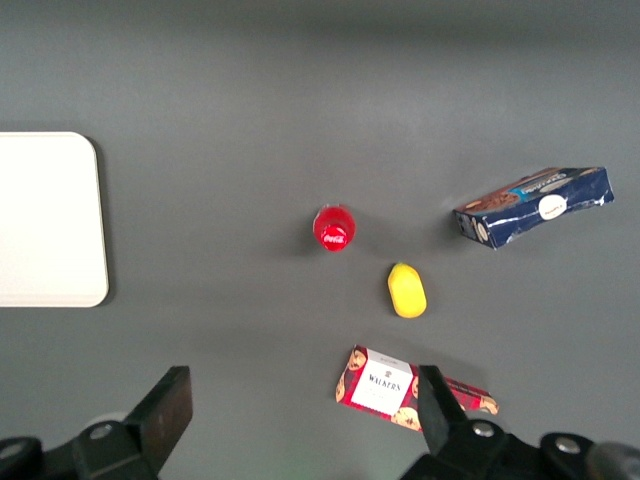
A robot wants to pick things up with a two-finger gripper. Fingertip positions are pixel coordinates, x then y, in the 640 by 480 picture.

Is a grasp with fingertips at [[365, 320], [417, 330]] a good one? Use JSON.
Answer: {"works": false, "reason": "misses"}

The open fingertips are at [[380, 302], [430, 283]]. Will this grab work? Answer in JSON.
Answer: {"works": true}

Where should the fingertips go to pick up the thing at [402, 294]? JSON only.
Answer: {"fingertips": [[383, 294], [426, 283]]}

